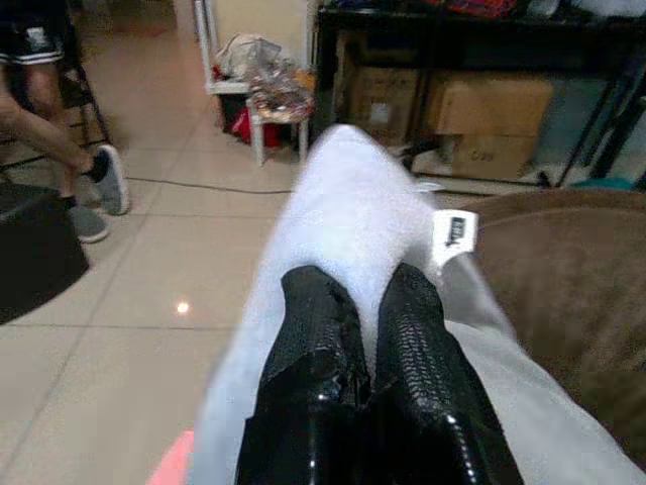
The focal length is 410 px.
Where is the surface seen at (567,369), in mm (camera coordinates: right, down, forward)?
(337, 176, 561)

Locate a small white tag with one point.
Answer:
(454,230)

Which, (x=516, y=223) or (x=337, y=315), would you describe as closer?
(x=337, y=315)

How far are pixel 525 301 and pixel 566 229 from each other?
0.371ft

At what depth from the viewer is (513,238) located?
577 millimetres

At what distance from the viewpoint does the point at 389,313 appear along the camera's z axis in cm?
7.2

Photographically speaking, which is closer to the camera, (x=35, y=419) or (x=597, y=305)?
(x=597, y=305)

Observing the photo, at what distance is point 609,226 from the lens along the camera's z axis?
0.526m

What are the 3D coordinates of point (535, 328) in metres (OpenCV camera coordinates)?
(0.302, 0.125, 0.579)

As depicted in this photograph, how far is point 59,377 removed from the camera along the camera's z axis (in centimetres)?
104.4

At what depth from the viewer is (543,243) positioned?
1.833 ft

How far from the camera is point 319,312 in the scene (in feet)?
0.229

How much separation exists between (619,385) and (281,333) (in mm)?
599

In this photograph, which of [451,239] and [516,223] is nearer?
[451,239]

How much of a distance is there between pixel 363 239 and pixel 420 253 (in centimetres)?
1.8

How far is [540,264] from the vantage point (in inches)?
22.07

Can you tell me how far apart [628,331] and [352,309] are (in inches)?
22.64

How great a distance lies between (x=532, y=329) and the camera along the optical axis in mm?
582
